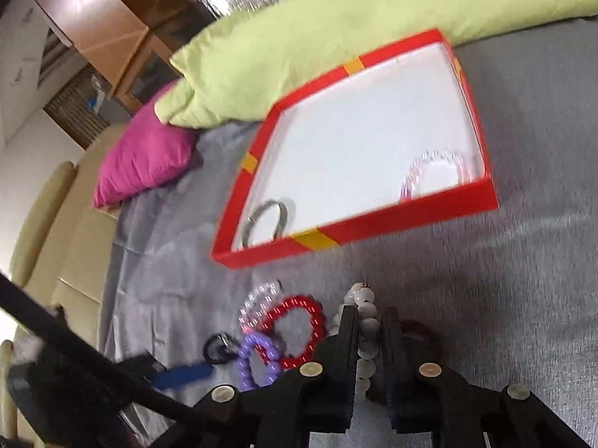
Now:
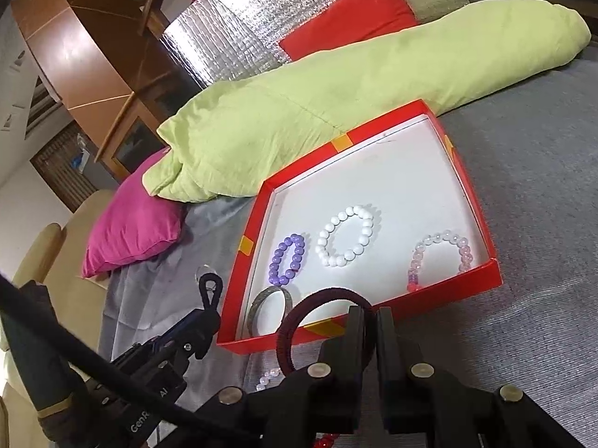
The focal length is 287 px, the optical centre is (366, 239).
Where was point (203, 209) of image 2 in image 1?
[215, 135]
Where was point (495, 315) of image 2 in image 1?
[486, 238]
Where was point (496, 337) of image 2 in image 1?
[485, 262]
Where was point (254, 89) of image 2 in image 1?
[268, 15]
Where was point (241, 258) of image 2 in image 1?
[244, 175]
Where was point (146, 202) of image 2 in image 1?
[158, 131]
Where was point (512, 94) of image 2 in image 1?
[533, 34]
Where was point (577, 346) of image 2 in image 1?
[571, 286]
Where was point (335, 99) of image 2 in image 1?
[349, 25]
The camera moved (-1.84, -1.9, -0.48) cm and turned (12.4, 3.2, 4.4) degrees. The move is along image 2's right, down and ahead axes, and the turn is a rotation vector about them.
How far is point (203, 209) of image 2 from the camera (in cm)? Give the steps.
Match in image 1: (215, 135)
Lens distortion: too large to triangulate
Estimated depth ≈ 55.6 cm
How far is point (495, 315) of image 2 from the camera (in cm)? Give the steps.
Match in image 1: (486, 238)
Lens distortion: too large to triangulate
Estimated depth ≈ 16.4 cm
